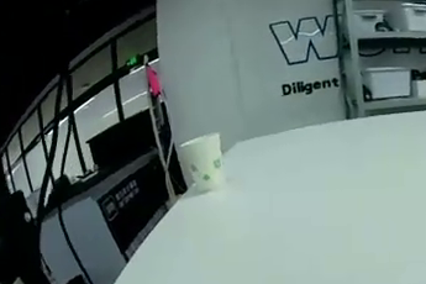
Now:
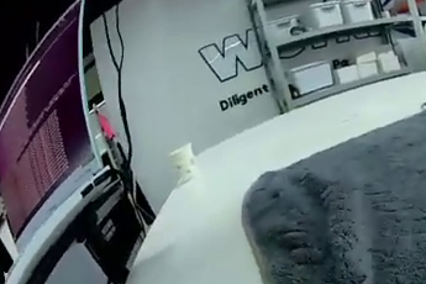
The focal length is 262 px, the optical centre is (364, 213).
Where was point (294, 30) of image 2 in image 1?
[380, 26]
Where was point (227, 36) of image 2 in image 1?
[304, 17]
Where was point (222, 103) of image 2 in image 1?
[285, 87]
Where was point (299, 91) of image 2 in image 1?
[372, 95]
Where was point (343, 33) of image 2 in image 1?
out of view
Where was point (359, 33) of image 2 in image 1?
out of view
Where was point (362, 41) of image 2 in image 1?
out of view
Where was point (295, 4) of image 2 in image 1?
out of view
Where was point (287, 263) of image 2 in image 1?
out of view
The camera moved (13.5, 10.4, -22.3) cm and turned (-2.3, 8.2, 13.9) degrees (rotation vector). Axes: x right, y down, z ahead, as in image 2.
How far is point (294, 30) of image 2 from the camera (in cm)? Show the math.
Match in image 1: (380, 26)
Lens distortion: too large to triangulate
Depth by eye ≈ 175.0 cm
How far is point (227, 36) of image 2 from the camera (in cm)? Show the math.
Match in image 1: (304, 17)
Lens distortion: too large to triangulate
Depth by eye ≈ 189.8 cm
